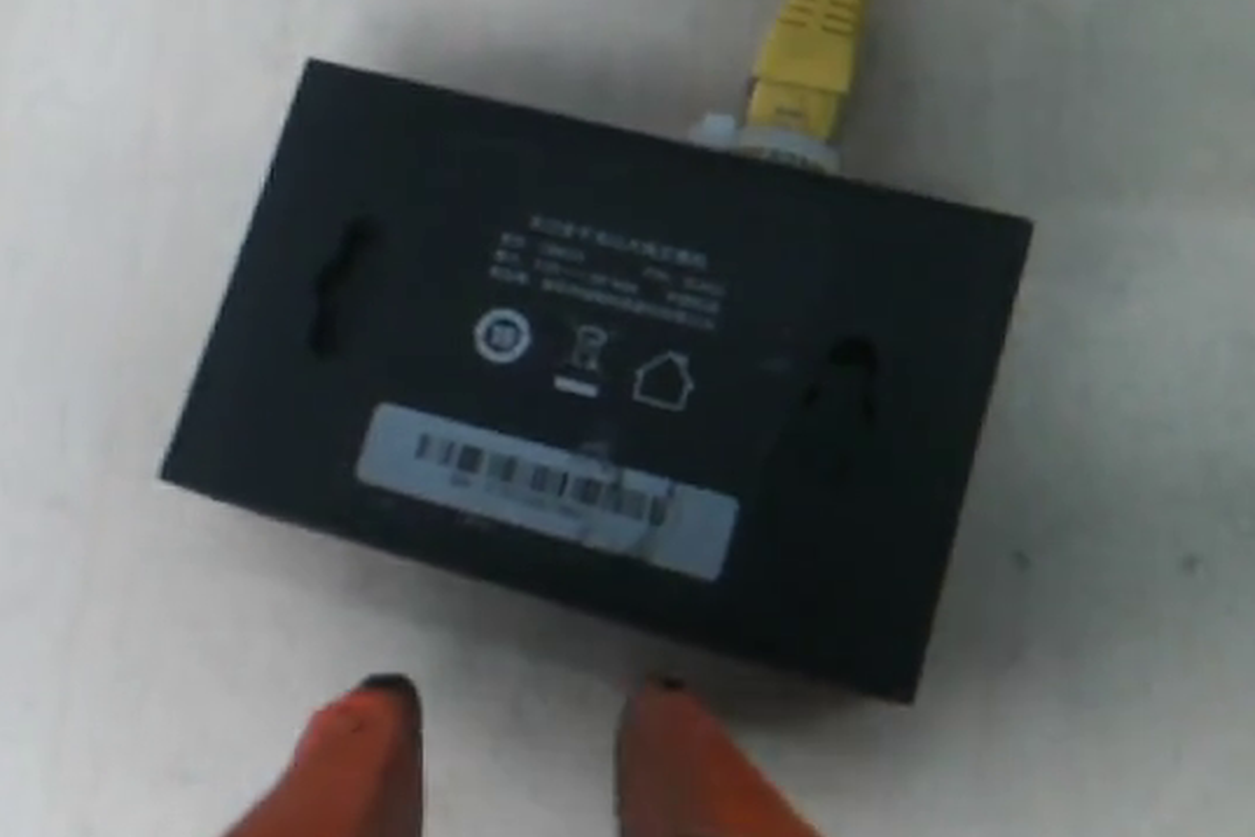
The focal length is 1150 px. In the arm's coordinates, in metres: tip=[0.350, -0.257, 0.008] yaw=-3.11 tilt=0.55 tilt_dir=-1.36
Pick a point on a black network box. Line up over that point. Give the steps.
Black network box: pixel (662, 386)
Spot straight below the gripper: (543, 748)
Offset right in the picture ≈ 0.014 m
Offset up in the picture ≈ 0.038 m
Picture right, in the arm's axes = (cos(yaw), sin(yaw)) = (cos(-3.11), sin(-3.11)) = (-1.000, -0.032)
Picture up, in the arm's axes = (-sin(yaw), cos(yaw)) = (0.032, -1.000)
Move = offset right × picture right + offset up × picture up = 0.014 × (-1.000, -0.032) + 0.038 × (0.032, -1.000) = (-0.013, -0.038) m
New position = tip + move = (0.350, -0.257) + (-0.013, -0.038) = (0.337, -0.295) m
Length of the move = √((-0.013)² + (-0.038)²) = 0.040 m
Lined up before moving (within 0.02 m)? 0.040 ≥ 0.02, so no
